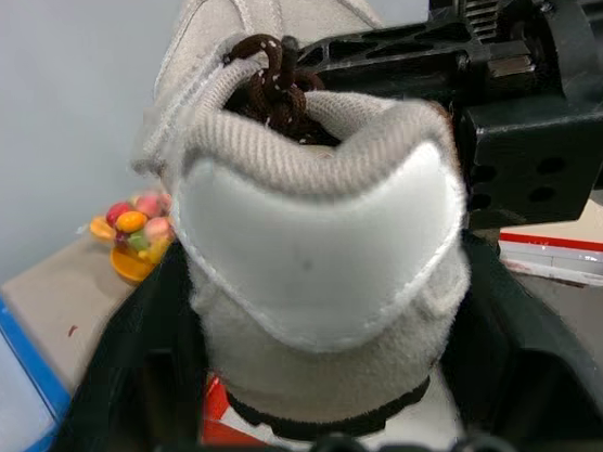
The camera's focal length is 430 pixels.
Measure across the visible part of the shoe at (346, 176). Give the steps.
Real size: about 4.3 cm
Edge pixels: (181, 241), (450, 136)
Apparent size = sqrt((450 - 181)^2 + (241 - 136)^2) = 289 px
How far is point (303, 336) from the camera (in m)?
0.06
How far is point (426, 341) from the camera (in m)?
0.07
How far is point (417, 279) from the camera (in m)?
0.06
